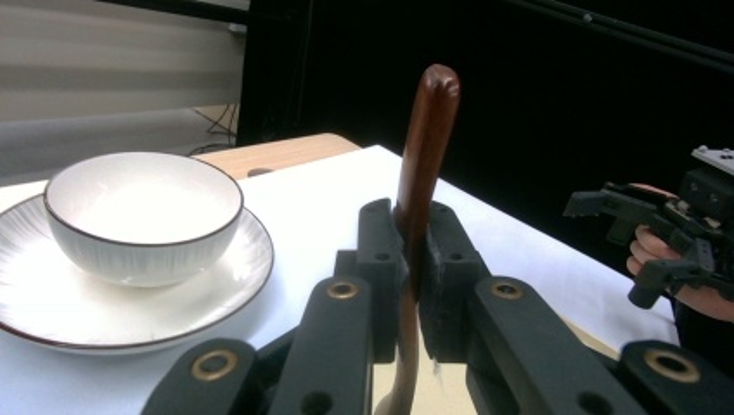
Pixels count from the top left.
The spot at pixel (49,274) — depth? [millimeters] ~250 mm
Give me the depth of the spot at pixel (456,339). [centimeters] ~8.1 cm
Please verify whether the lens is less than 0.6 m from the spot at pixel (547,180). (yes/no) no
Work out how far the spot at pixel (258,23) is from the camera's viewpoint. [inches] ~49.1 in
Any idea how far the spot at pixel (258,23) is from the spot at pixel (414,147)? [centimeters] ~136.5 cm
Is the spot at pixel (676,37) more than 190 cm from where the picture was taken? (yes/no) no
